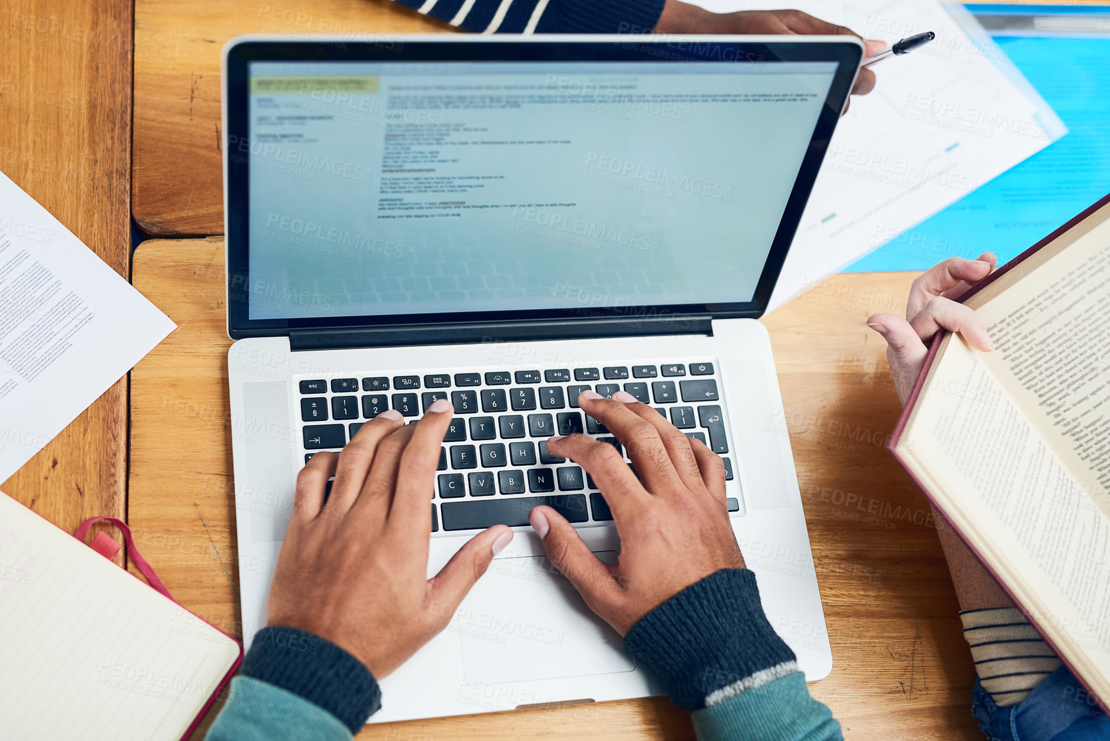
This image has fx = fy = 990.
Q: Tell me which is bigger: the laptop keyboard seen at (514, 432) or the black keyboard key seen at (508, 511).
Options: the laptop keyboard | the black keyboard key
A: the laptop keyboard
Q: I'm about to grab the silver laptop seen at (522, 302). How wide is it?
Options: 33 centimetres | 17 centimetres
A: 33 centimetres
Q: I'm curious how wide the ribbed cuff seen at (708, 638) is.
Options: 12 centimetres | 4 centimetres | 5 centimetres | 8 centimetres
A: 8 centimetres
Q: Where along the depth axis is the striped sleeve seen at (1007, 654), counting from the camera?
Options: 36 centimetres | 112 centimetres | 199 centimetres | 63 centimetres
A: 63 centimetres
